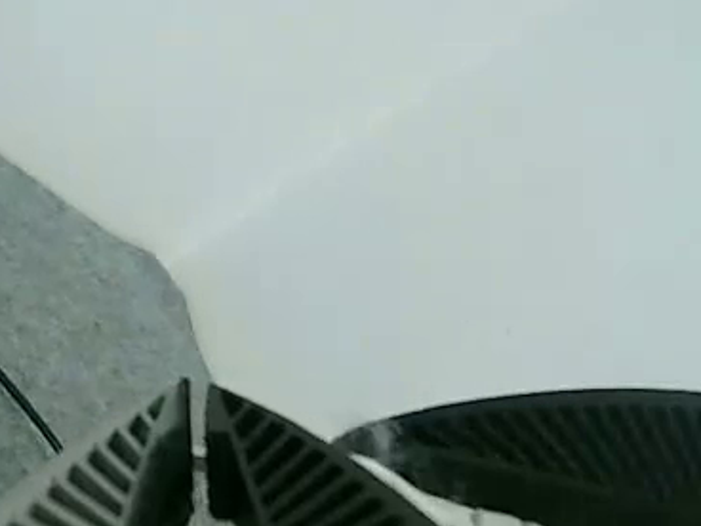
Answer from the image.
Query: What's the camera depth reading for point (159,107)? Measure in cm. A rough figure will do. Say it as you would aloud.
Result: sixty-five centimetres
Query: From the camera, how far is point (326,75)? Measure in cm. A rough figure will do. Say it as you would aloud.
Result: seventy-two centimetres
Query: Is point (218,2) at a shallower depth than point (500,39)?
Result: yes
Query: Depth reading at point (486,267)? Measure in cm. A rough figure will do. Say it as you would aloud.
Result: sixty-eight centimetres
Query: How far does the camera sit from point (178,109)? Measure in cm. A rough figure will do. Say it as you would aloud.
Result: sixty-seven centimetres
